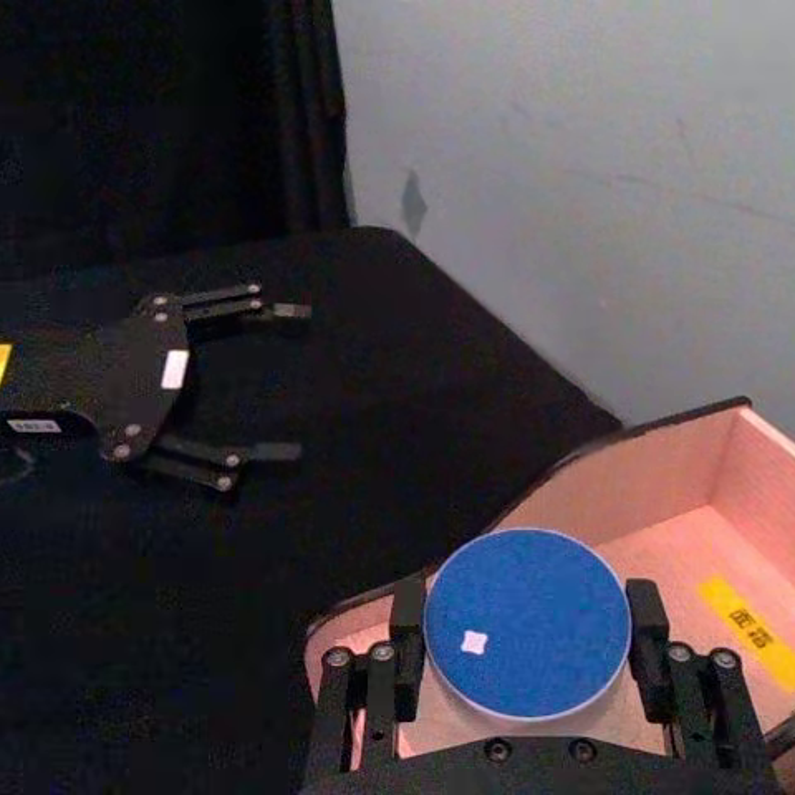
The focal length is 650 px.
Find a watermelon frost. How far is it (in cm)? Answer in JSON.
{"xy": [525, 621], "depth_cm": 14.7}
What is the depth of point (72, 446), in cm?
44.5
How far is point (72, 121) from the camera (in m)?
0.714
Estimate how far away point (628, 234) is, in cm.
42.2
